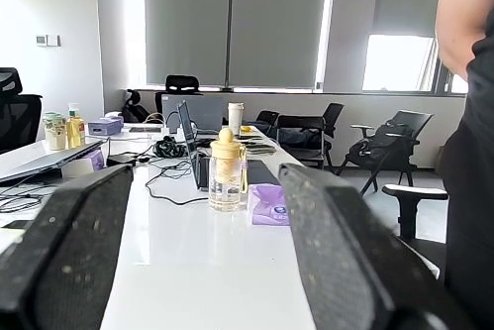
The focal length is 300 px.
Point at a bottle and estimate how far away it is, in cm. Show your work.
Pixel: (224, 169)
Edges: (228, 126), (228, 211)
Apparent size = 211 - 126 = 85 px
Physical size ~ 19.1 cm
Distance = focal length * physical size / apparent size = 300 * 19.1 / 85 = 67.4 cm
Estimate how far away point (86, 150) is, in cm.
93.1
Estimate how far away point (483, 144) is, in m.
0.426
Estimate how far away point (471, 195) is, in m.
0.446
